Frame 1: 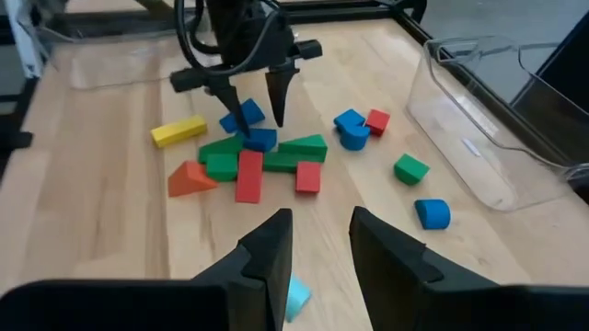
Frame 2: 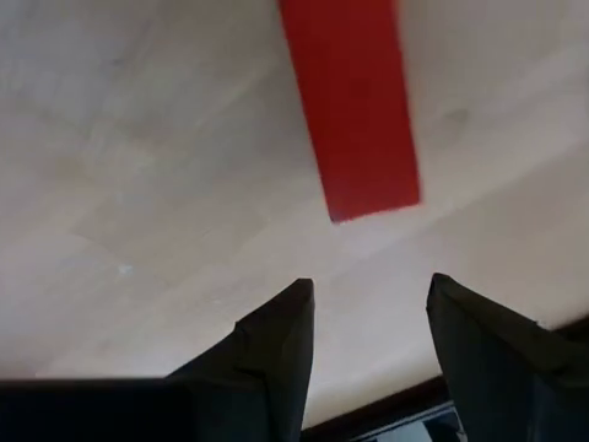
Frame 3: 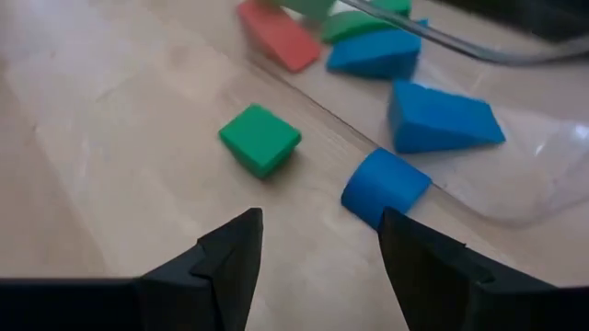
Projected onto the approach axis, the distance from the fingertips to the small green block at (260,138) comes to 6.4 centimetres.
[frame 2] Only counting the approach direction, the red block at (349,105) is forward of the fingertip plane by 1.4 centimetres.
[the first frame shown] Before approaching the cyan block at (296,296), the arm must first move 1.1 centimetres to the left and 15.9 centimetres down.
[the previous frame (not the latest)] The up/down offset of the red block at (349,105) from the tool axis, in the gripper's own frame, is 4.8 centimetres up.
